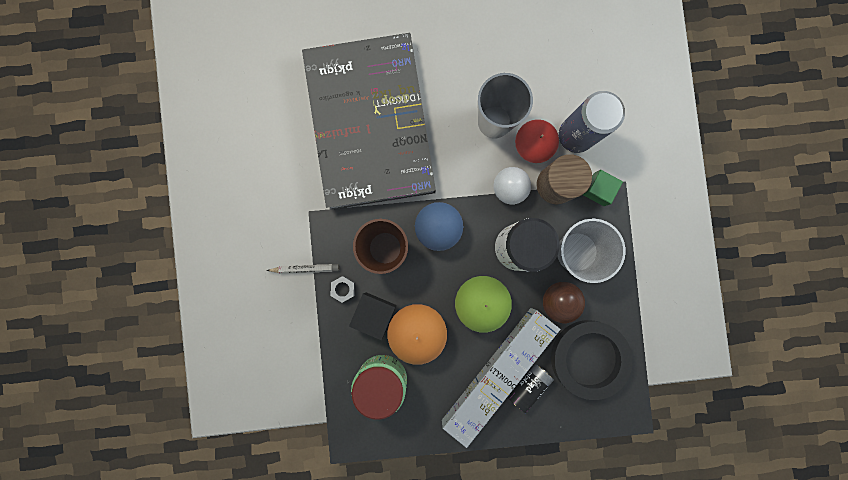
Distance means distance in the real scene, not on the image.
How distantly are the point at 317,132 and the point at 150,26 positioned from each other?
3.701 feet

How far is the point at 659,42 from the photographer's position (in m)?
0.86

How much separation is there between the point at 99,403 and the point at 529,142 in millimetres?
1428

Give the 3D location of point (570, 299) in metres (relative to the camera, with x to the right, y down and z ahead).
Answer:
(0.195, 0.079, 0.788)

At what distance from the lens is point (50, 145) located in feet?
5.38

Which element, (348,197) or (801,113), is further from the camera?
(801,113)

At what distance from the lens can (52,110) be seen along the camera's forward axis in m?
1.65

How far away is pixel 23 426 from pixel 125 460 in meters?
0.29

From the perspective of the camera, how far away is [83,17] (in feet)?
5.43

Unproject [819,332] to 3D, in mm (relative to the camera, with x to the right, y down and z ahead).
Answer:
(1079, 252, 1619)

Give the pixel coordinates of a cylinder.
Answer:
[564, 179]

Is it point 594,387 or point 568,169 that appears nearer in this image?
point 568,169

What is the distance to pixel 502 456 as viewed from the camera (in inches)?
63.22

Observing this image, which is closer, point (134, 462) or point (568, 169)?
point (568, 169)

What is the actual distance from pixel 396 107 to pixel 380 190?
0.386 feet

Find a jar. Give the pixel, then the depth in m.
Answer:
(379, 387), 0.743 m

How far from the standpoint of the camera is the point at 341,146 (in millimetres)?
821

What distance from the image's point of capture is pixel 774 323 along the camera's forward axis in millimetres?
1620

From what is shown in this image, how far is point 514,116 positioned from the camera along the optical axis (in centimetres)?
82.3
